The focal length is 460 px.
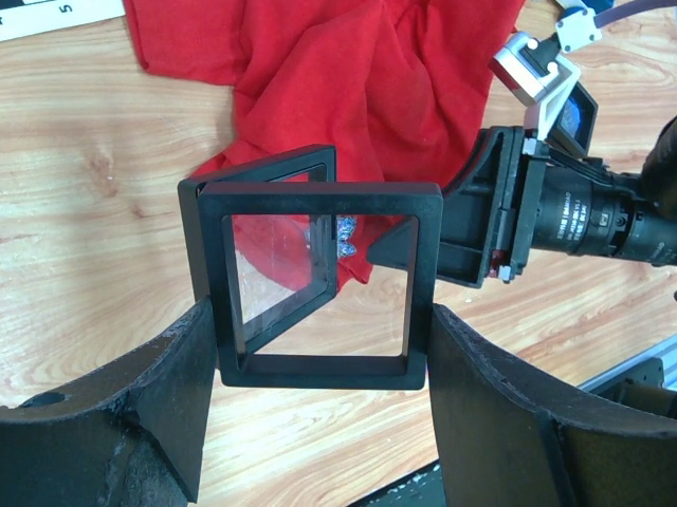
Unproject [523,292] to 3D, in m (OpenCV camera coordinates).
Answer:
(0.195, 0.041, 0.487)

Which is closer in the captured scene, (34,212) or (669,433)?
(669,433)

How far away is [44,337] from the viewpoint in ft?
0.870

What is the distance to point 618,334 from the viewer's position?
1.914ft

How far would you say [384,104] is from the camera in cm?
36.1

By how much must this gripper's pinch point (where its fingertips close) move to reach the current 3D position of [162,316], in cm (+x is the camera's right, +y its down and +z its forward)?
(-11.3, 2.3, 15.1)

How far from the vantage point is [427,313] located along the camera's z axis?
5.41 inches

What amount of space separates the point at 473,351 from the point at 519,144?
0.196 m

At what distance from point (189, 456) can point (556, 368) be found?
50.7cm

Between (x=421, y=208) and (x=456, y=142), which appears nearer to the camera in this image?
(x=421, y=208)

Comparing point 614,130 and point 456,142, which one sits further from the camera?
point 614,130

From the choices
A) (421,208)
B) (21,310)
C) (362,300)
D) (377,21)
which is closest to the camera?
(421,208)

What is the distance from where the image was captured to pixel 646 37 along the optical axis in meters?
0.621

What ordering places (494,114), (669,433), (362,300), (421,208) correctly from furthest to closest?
(494,114) → (362,300) → (421,208) → (669,433)

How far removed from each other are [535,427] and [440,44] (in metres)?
0.395

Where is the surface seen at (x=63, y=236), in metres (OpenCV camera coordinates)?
(-0.165, -0.010, 0.271)

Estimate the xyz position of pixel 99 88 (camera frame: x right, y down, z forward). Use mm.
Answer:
(-149, -103, 281)

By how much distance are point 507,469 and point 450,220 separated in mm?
227

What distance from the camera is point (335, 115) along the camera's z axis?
0.322 meters

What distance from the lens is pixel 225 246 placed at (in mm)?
130

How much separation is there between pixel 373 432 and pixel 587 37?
0.322 metres

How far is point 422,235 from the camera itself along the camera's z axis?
12.8 centimetres

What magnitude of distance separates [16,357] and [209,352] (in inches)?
8.10

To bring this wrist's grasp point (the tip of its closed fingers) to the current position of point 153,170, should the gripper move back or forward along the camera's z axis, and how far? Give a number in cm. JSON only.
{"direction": "forward", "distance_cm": 14.8}

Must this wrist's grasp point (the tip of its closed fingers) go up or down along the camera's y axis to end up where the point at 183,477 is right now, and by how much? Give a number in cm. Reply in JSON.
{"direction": "down", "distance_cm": 3.0}

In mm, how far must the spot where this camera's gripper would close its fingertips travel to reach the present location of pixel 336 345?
227

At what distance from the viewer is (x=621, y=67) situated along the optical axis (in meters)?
0.589
